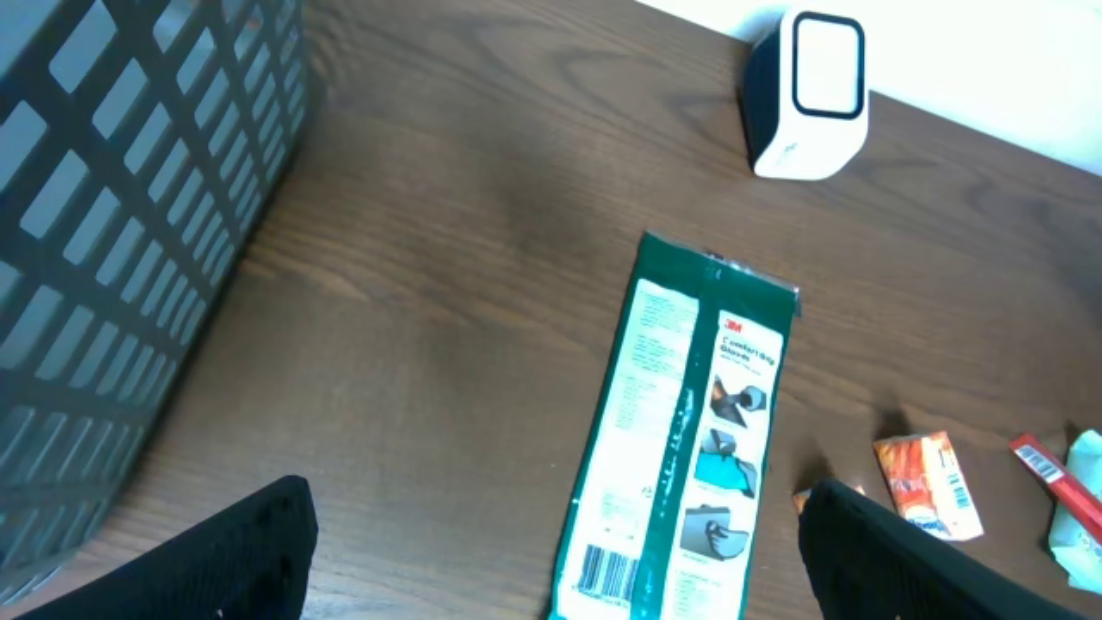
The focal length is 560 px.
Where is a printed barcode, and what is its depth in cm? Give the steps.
Position in the image: (606, 579)
Edge pixels: (582, 567), (632, 580)
Size in the image = √((632 − 582)² + (580 − 567)²) = 52 px
Real size ≈ 3.4 cm
Depth = focal length × real size / size in the image = 560 × 3.4 / 52 = 36.6 cm
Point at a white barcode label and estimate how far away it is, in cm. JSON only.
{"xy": [1035, 458], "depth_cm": 47.8}
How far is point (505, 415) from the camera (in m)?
0.389
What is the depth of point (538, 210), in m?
0.441
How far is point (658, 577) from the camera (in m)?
0.370
